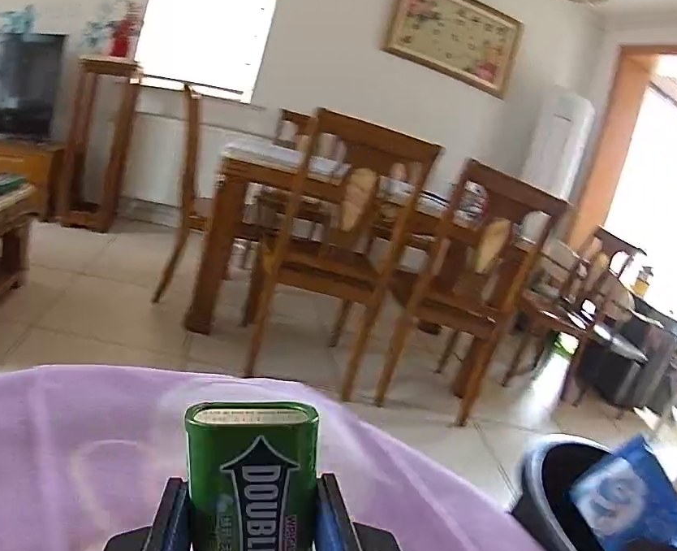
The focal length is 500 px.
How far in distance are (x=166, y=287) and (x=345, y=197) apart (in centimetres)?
102.4

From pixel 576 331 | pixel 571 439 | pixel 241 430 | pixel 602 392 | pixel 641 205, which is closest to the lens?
pixel 241 430

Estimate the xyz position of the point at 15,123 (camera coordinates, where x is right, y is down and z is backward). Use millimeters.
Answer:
(-2119, -1156, -2818)

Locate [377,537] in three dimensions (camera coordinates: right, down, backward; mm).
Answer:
(9, 51, -89)

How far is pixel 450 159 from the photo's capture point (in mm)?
3777

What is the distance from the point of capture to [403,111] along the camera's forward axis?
11.897 ft

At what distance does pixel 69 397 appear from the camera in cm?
31.4

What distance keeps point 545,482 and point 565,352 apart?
3.35 metres

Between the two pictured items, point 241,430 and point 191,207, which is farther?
point 191,207

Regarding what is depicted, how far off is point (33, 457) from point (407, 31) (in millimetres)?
3782

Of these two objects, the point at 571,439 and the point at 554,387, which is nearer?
the point at 571,439

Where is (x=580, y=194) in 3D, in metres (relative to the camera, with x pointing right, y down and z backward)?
(1.979, -0.722, -3.732)

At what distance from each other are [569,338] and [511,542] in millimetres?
3602

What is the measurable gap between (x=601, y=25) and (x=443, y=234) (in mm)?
3355

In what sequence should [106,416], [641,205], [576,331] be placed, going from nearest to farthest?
[106,416] → [576,331] → [641,205]

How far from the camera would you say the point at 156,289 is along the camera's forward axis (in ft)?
7.83

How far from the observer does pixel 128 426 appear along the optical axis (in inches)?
12.27

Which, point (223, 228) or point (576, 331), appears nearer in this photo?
point (223, 228)

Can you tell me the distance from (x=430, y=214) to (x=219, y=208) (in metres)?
0.83

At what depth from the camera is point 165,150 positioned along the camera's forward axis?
3.29 metres

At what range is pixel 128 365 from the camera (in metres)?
1.70

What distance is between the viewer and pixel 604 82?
3560mm

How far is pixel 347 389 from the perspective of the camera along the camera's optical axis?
6.488 feet
